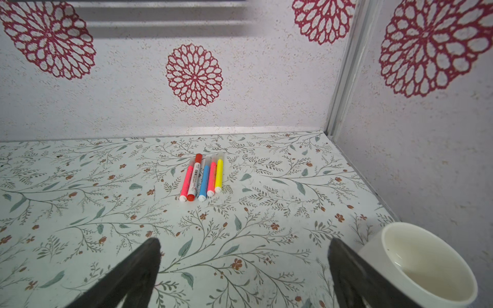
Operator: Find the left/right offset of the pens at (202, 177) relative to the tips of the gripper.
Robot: left by 4.0 inches
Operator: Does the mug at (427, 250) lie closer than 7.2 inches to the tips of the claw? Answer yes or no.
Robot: no
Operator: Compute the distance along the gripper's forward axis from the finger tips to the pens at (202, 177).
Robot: 11.3 inches
